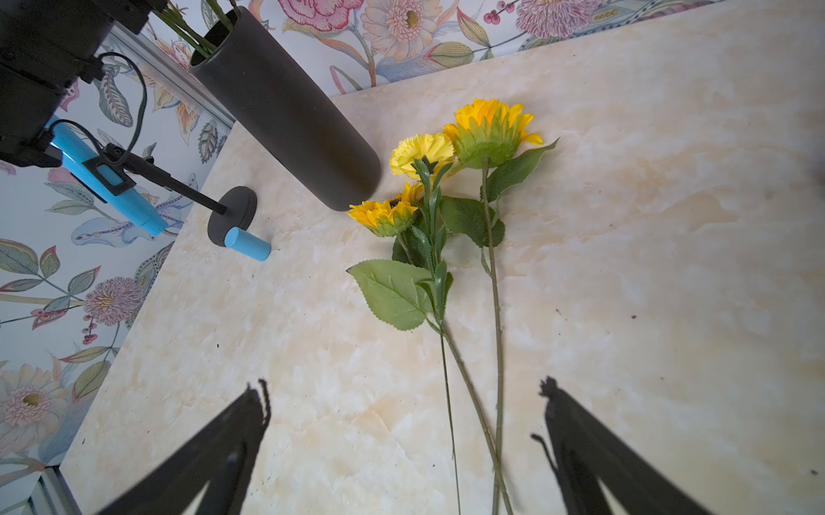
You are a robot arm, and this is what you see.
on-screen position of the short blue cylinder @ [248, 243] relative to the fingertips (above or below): above
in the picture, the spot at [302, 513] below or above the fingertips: below
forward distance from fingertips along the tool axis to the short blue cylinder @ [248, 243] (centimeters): 31.4
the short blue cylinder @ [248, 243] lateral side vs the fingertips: left
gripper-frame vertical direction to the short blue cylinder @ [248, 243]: down
